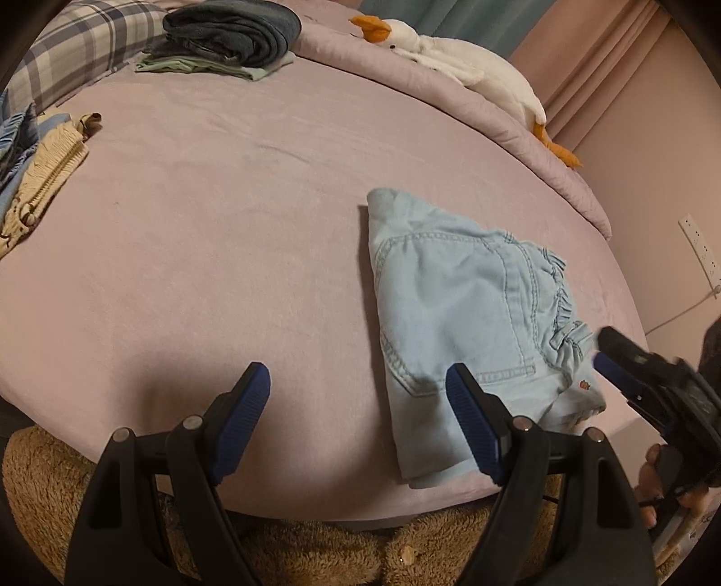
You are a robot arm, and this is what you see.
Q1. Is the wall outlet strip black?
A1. No, the outlet strip is white.

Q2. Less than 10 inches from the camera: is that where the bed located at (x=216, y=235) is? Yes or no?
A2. Yes

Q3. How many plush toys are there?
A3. One plush toy.

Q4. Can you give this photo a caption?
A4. Grippers reach toward folded light blue denim on a pink bed, with more clothes and a plush bird nearby.

